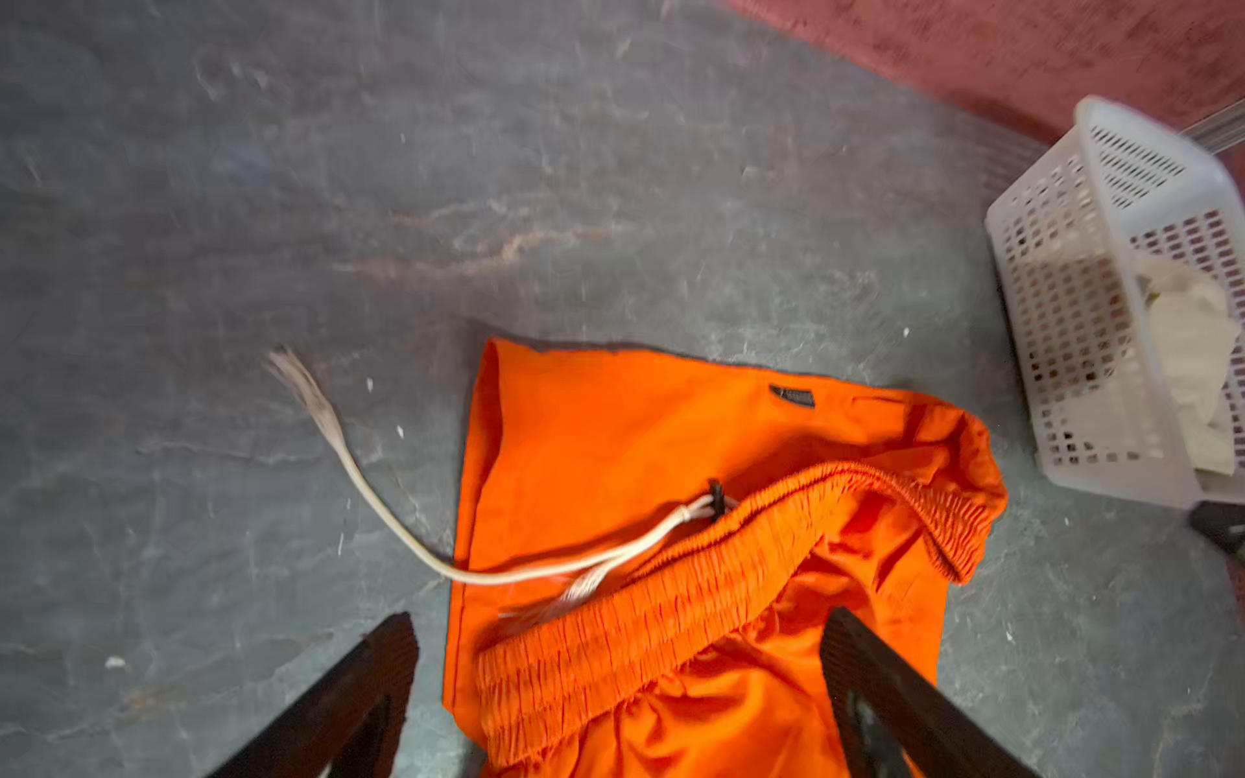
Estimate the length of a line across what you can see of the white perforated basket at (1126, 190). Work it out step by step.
Real size ≈ 32.5 cm
Edges: (1115, 104), (1115, 495)
Size in the image = 495 − 104 = 391 px
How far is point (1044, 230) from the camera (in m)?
0.405
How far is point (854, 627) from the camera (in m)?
0.085
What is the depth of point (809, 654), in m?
0.252
